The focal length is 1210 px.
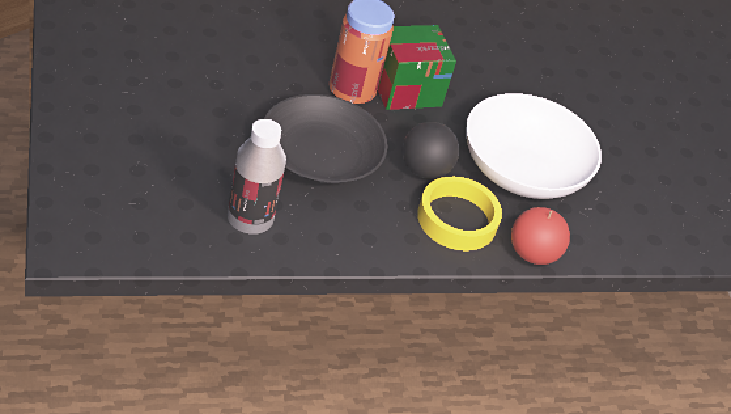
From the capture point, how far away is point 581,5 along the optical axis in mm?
1740

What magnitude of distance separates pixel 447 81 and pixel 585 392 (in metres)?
0.807

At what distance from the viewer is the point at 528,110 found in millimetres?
1504

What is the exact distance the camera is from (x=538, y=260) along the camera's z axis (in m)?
1.337

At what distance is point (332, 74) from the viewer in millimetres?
1482

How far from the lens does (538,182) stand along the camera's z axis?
145.5 cm

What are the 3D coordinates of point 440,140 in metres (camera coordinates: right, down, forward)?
(0.085, -0.075, 1.382)

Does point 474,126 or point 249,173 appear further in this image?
point 474,126

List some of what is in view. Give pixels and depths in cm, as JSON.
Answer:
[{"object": "box", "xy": [416, 68], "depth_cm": 146.0}, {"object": "bowl", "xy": [328, 138], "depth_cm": 143.7}, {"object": "jar", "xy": [361, 50], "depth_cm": 142.8}, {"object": "bottle", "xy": [256, 178], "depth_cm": 125.4}]

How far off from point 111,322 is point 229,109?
0.679 metres

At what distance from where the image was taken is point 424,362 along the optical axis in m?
2.064

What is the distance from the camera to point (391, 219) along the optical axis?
53.94 inches

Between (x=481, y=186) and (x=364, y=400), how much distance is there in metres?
0.689

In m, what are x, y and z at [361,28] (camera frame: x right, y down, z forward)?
(-0.005, -0.208, 1.409)

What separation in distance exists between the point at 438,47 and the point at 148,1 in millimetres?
383

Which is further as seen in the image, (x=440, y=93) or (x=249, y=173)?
(x=440, y=93)

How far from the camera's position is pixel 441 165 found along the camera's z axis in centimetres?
138.8
